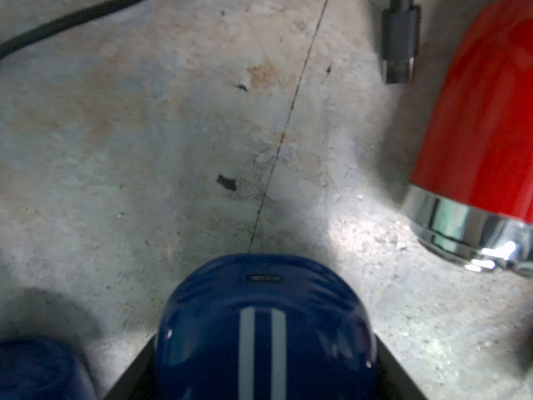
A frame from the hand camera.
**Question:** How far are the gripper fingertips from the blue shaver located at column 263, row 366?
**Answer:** Roughly 3.2 cm

